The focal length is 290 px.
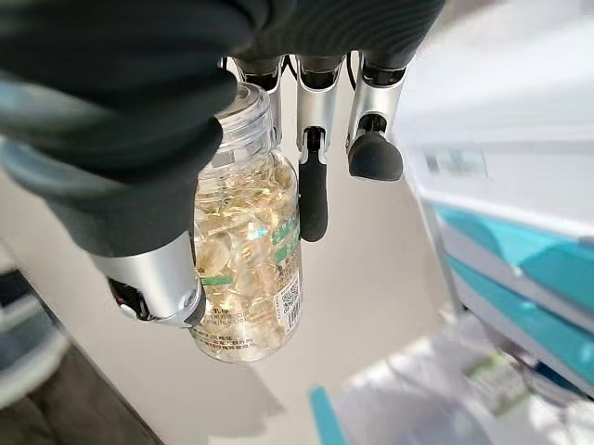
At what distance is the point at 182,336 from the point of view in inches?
25.47

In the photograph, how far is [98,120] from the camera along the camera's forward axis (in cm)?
4.5

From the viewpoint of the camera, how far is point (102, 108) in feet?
0.15

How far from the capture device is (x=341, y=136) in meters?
0.57

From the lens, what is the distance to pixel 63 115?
4.4cm

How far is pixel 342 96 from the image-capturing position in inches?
21.83

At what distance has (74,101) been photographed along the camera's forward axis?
44mm

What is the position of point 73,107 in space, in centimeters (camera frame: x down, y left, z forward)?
(-1.8, 3.3, 4.4)

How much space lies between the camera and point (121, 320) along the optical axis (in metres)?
0.62

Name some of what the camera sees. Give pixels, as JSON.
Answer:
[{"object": "medicine bottle", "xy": [246, 269]}]
